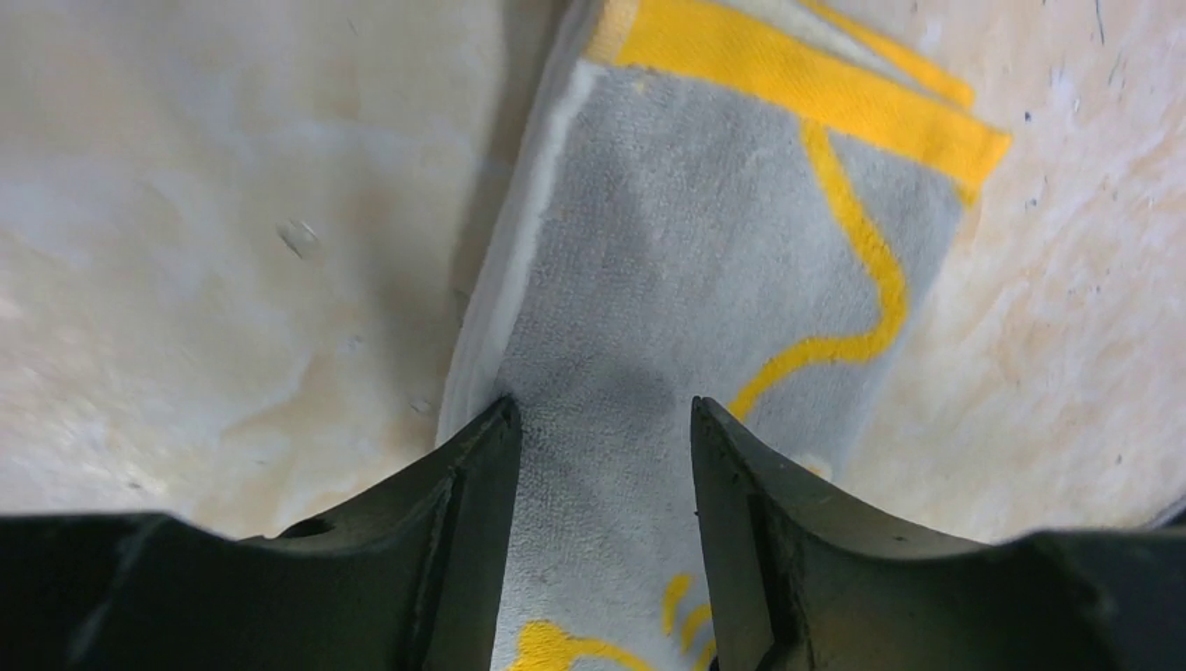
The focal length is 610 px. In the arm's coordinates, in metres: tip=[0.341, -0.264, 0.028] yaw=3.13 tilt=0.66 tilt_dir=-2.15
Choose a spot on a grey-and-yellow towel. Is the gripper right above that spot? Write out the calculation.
Grey-and-yellow towel: pixel (699, 252)
Spot straight below the gripper: (590, 400)
Error right in the image ≈ 0.032 m
Error up in the image ≈ 0.036 m
Image right, in the arm's axes = (cos(yaw), sin(yaw)) = (cos(3.13), sin(3.13)) = (-1.000, 0.012)
Image up, in the arm's axes = (-sin(yaw), cos(yaw)) = (-0.012, -1.000)
Move = error right * image right + error up * image up = 0.032 * (-1.000, 0.012) + 0.036 * (-0.012, -1.000) = (-0.032, -0.036) m
Target = tip + move = (0.341, -0.264) + (-0.032, -0.036) = (0.309, -0.300) m
Length of the move = sqrt((-0.032)^2 + (-0.036)^2) = 0.048 m
Lined up (within 0.02 m)? 0.048 >= 0.02, so no
